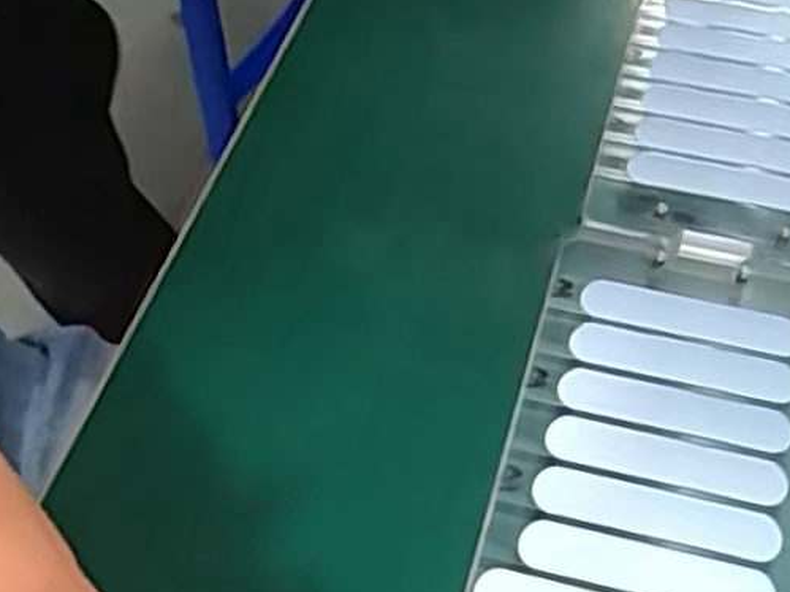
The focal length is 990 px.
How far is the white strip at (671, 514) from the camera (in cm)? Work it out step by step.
Edges: (531, 485), (782, 543)
True size ≈ 5.2 cm
Size in pixels = √((782 − 531)² + (543 − 485)²) = 258 px
Distance = focal length × true size / size in pixels = 990 × 5.2 / 258 = 20.0 cm
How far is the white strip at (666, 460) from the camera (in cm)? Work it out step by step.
Edges: (545, 433), (788, 489)
True size ≈ 5.3 cm
Size in pixels = √((788 − 545)² + (489 − 433)²) = 249 px
Distance = focal length × true size / size in pixels = 990 × 5.3 / 249 = 21.1 cm
